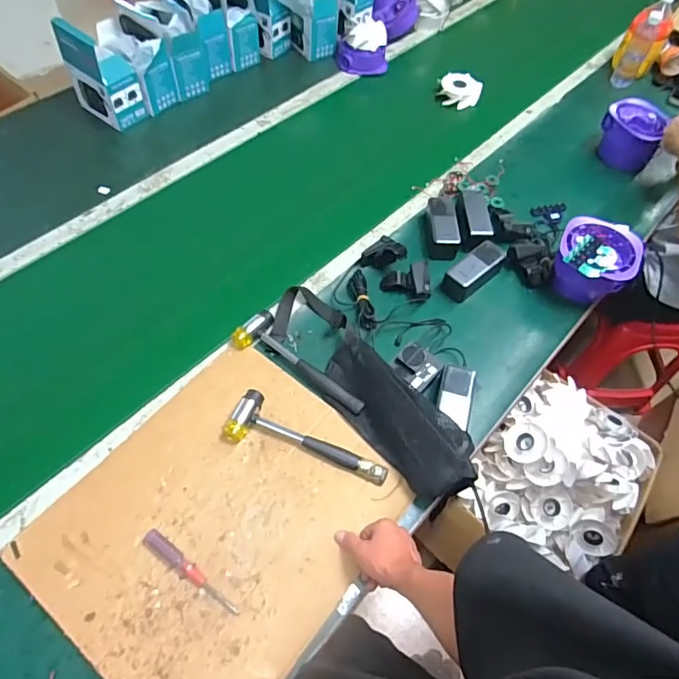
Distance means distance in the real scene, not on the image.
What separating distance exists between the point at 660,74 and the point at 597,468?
1.160 m

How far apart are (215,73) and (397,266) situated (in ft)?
2.629

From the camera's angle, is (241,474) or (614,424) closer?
(241,474)

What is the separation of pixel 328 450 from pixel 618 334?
1.017 metres

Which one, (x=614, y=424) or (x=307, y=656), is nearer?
(x=307, y=656)

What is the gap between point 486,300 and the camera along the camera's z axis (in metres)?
0.960

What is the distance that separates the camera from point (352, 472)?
74.3 centimetres

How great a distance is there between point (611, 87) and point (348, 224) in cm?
90.1

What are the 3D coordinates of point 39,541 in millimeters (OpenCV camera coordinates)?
(-410, 277, 675)

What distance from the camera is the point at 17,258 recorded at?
3.148ft

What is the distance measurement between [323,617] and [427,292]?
568mm

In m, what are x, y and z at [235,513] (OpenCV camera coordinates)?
(-0.151, 0.252, 0.716)

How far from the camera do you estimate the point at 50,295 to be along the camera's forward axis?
101.6 centimetres

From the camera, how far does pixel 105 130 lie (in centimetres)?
119.9

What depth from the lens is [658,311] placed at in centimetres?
126.4

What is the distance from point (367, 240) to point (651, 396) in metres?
1.191

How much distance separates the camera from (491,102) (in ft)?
4.900

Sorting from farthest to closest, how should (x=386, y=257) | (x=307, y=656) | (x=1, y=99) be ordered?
(x=1, y=99) → (x=386, y=257) → (x=307, y=656)

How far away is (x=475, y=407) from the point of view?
32.44 inches

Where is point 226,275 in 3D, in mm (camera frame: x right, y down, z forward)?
(-235, -134, 1028)

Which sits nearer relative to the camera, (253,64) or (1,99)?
(253,64)

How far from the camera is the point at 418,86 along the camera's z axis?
1.545m

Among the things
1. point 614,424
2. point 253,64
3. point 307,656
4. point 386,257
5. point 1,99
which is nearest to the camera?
point 307,656
